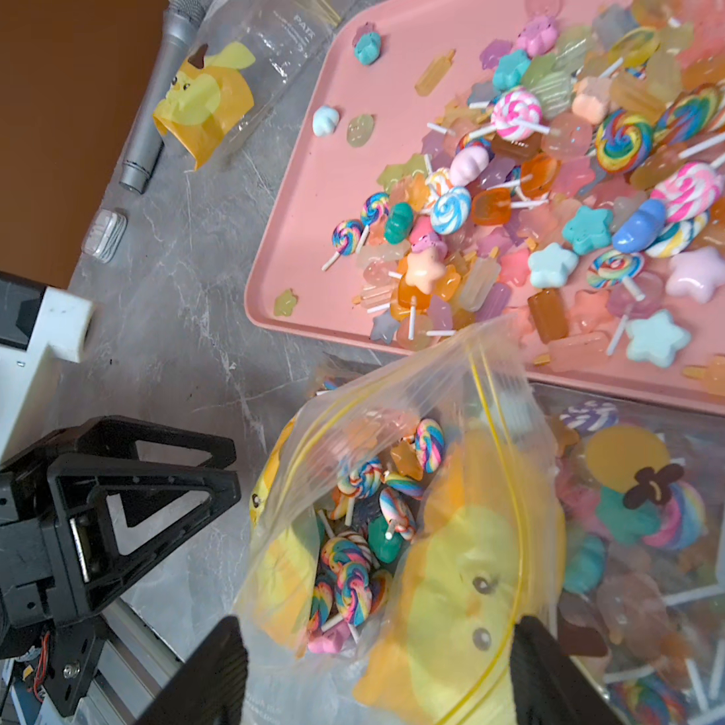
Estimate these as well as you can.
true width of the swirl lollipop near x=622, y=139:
26 millimetres
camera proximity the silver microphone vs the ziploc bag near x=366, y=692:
The ziploc bag
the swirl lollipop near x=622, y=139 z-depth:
218 millimetres
